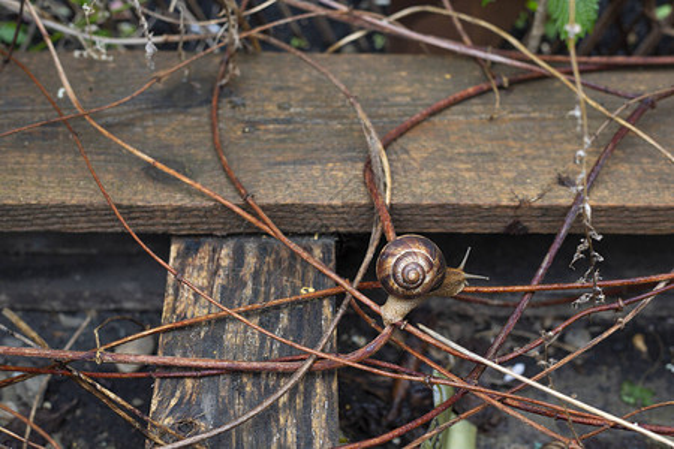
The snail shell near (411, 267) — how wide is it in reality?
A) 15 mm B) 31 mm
B)
